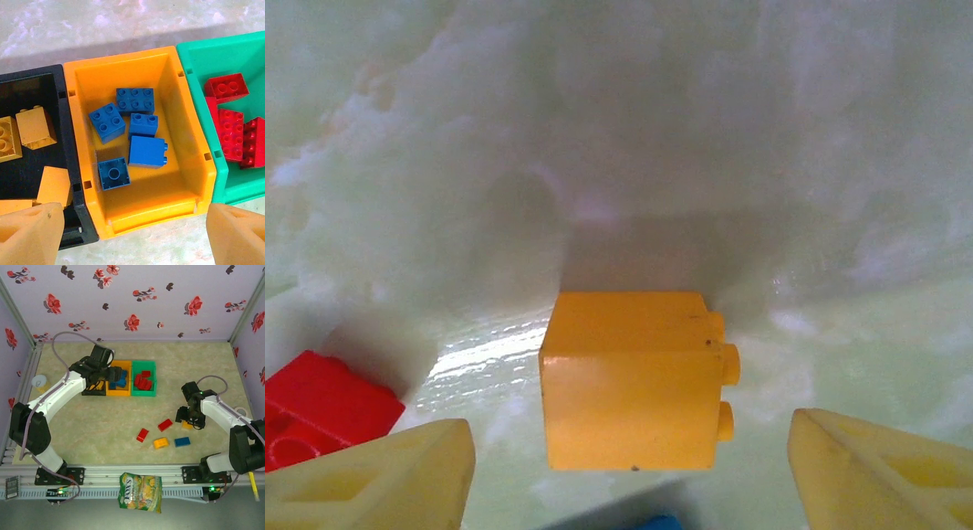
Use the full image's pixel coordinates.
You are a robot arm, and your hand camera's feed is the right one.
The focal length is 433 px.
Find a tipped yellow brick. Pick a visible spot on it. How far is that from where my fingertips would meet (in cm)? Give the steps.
Where the fingertips would meet: pixel (630, 434), depth: about 9.3 cm
Tipped yellow brick: pixel (636, 381), depth: about 9.0 cm
Ahead = object depth - fingertip depth = 9.0 - 9.3 = -0.3 cm
Right of the fingertips: about 0.1 cm
Down from the fingertips: about -1.2 cm
Straight-line distance = sqrt(ahead^2 + right^2 + down^2) = sqrt((-0.3)^2 + 0.1^2 + (-1.2)^2) = 1.2 cm
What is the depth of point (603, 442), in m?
0.095
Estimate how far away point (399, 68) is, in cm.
9.8
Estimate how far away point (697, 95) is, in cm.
10.0
